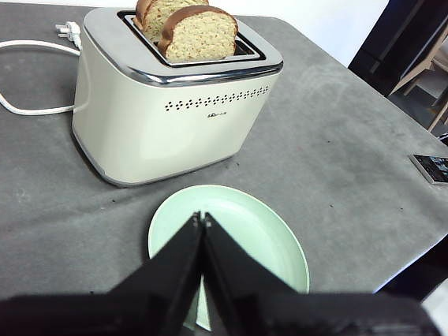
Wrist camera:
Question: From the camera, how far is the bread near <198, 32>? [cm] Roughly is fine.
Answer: Around 40 cm.

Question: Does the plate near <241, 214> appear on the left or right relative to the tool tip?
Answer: Right.

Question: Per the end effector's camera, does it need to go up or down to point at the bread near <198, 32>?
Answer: Up.

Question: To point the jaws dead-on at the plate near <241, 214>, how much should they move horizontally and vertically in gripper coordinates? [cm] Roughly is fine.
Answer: Right by 5 cm / down by 18 cm.

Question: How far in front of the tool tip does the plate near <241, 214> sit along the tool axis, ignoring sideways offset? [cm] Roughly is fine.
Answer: Around 31 cm.

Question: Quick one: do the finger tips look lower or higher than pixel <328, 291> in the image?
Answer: Higher.

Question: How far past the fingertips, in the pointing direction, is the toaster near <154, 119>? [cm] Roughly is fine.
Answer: Around 26 cm.

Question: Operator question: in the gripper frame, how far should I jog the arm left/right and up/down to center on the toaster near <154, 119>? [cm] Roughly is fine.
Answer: Left by 5 cm / down by 3 cm.

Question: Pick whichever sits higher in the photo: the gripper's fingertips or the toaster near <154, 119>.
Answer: The toaster near <154, 119>.

